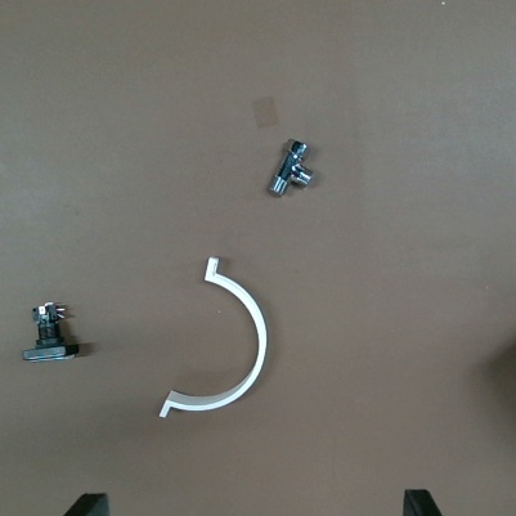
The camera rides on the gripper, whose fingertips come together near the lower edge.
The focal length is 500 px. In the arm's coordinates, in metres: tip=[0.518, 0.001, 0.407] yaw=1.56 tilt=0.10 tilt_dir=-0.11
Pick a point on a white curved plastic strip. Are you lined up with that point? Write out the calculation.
White curved plastic strip: at (182, 402)
Going straight down, the gripper lands at: (285, 299)
Gap right in the image ≈ -0.123 m
Gap up in the image ≈ -0.116 m
Image right, in the arm's axes = (cos(yaw), sin(yaw)) = (cos(1.56), sin(1.56)) = (0.011, 1.000)
Image up, in the arm's axes = (-sin(yaw), cos(yaw)) = (-1.000, 0.011)
Move = gap right * image right + gap up * image up = -0.123 * (0.011, 1.000) + (-0.116) * (-1.000, 0.011) = (0.115, -0.124) m
Target = tip + move = (0.518, 0.001) + (0.115, -0.124) = (0.633, -0.123) m
Length of the move = sqrt(0.115^2 + (-0.124)^2) = 0.169 m
Lined up (within 0.02 m)? 0.169 >= 0.02, so no
